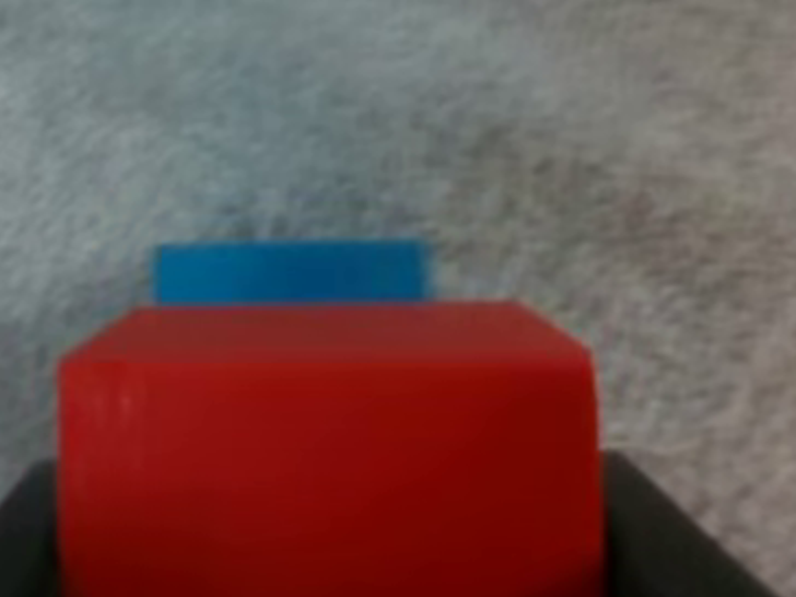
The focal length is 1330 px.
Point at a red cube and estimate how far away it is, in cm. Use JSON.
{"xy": [307, 490], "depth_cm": 9.5}
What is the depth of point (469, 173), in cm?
22.6
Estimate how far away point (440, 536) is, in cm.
9.4
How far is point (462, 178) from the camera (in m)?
0.226
